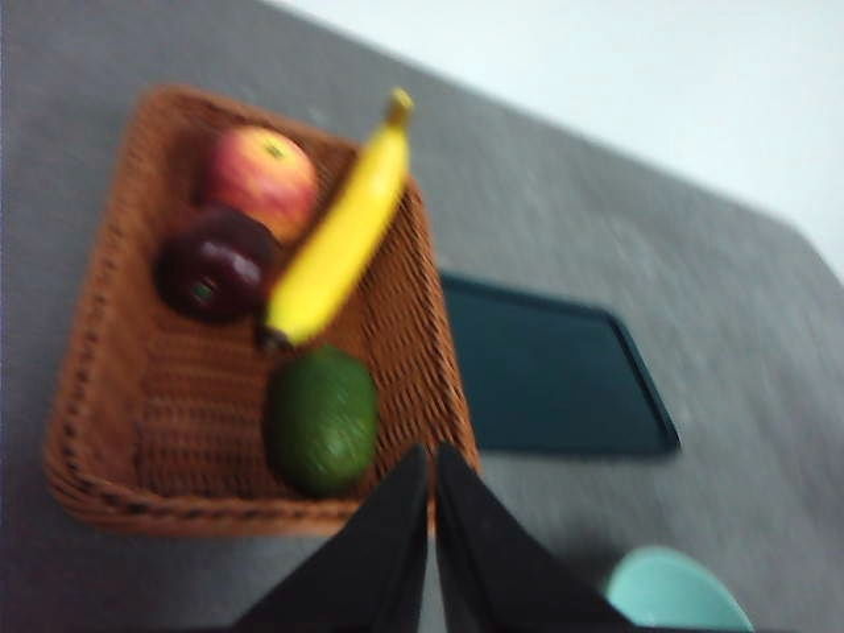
- When the gripper slides sideways to push the banana, which side of the gripper trails, right or left, from the camera's view?
- right
- If this photo were flipped top-to-bottom, on which side would the wicker basket @ (x=92, y=450) appear, right or left?
- left
